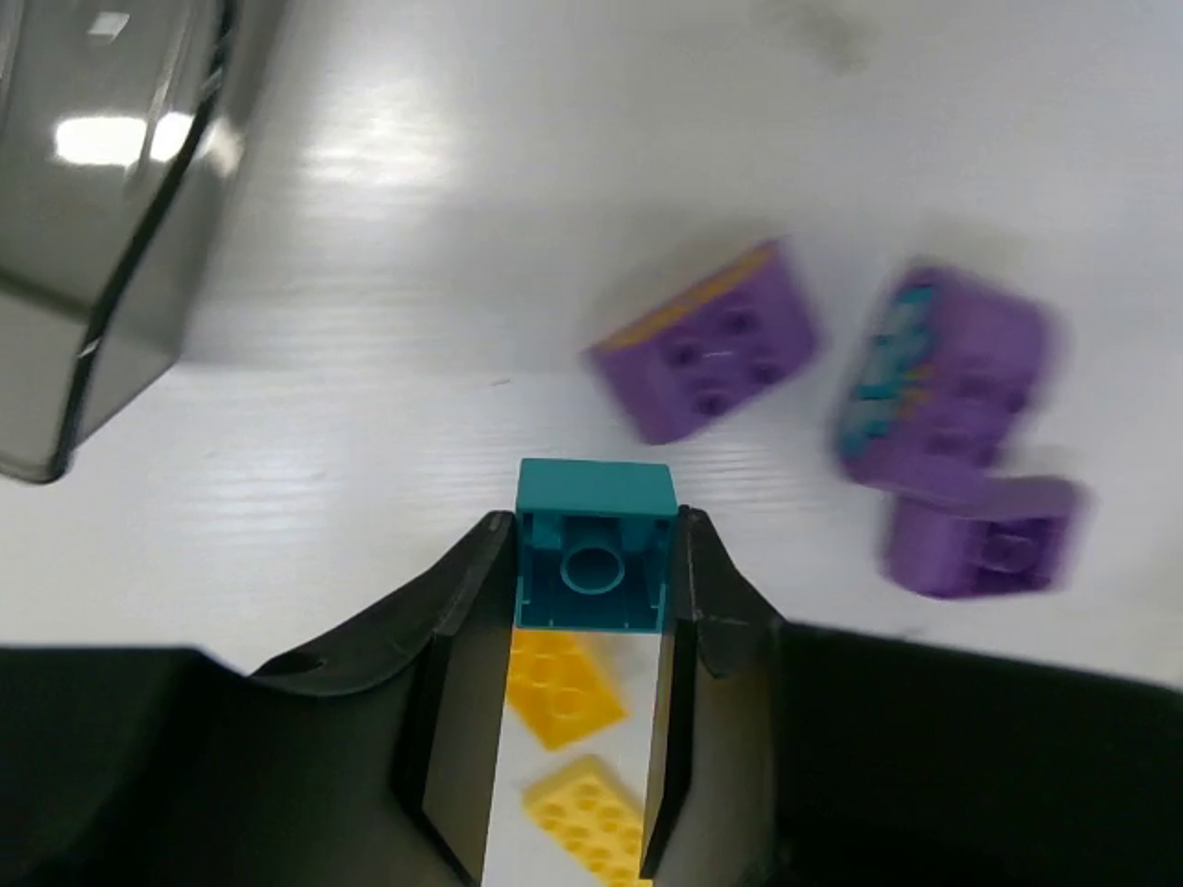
The yellow bricks at pixel x=575, y=690 and the purple brick at pixel x=710, y=344: which is further from the camera?
A: the yellow bricks
B: the purple brick
Answer: A: the yellow bricks
What's the biggest dimension of the purple brick at pixel x=710, y=344?
A: 7 in
B: 12 in
C: 2 in
D: 4 in
Answer: C: 2 in
Verify: width of the purple brick at pixel x=710, y=344 > 0.6 in?
A: Yes
B: No
Answer: A: Yes
